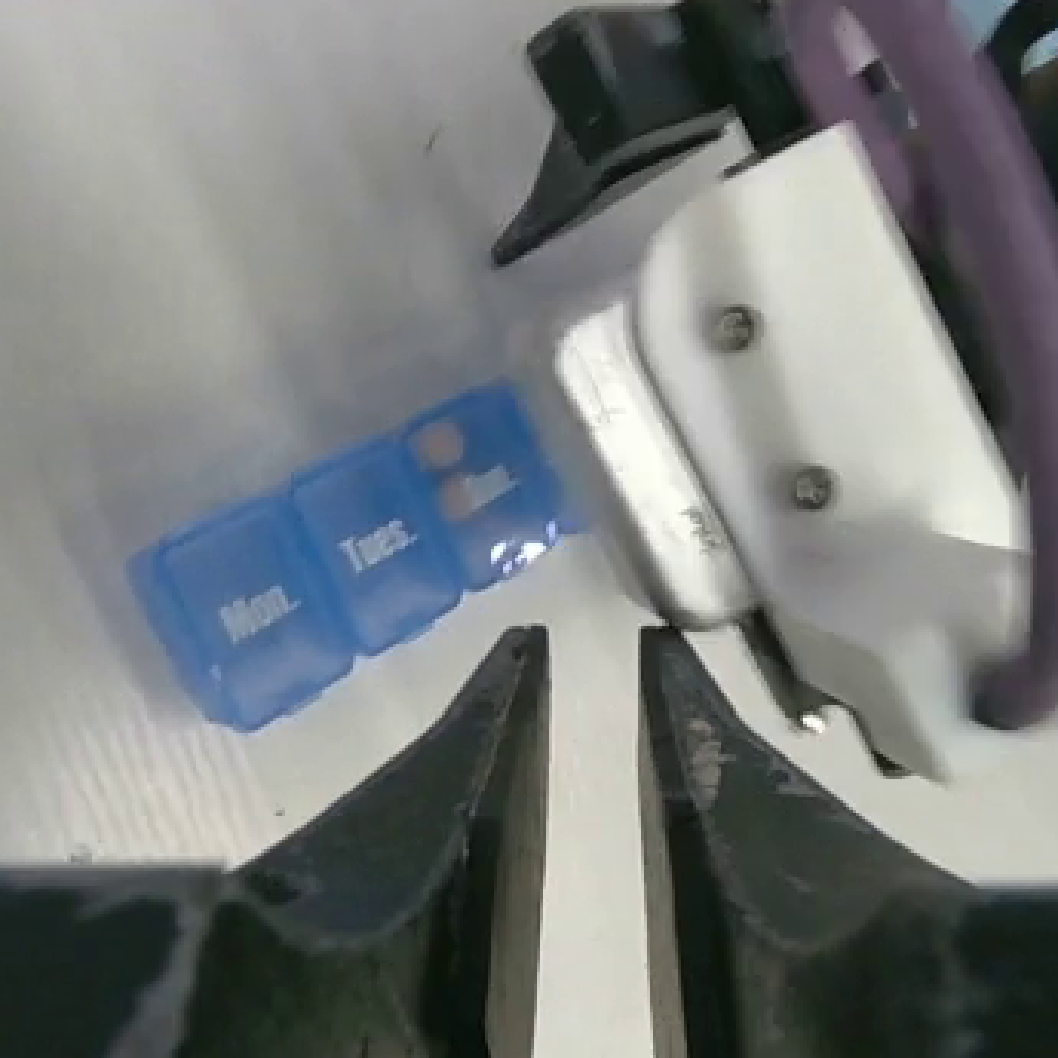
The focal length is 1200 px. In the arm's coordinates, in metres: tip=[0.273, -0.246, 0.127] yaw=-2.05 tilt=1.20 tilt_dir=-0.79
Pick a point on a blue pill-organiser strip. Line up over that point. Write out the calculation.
Blue pill-organiser strip: at (314, 575)
Spot straight below the gripper: (280, 687)
Gap right in the picture ≈ 0.005 m
Gap up in the picture ≈ 0.022 m
Picture right, in the arm's axes = (cos(yaw), sin(yaw)) = (cos(-2.05), sin(-2.05)) = (-0.461, -0.887)
Picture up, in the arm's axes = (-sin(yaw), cos(yaw)) = (0.887, -0.461)
Move = gap right × picture right + gap up × picture up = 0.005 × (-0.461, -0.887) + 0.022 × (0.887, -0.461) = (0.017, -0.015) m
Target = tip + move = (0.273, -0.246) + (0.017, -0.015) = (0.290, -0.261) m
Length of the move = √(0.017² + (-0.015)²) = 0.023 m
Lined up before moving (within 0.02 m)? 0.023 ≥ 0.02, so no
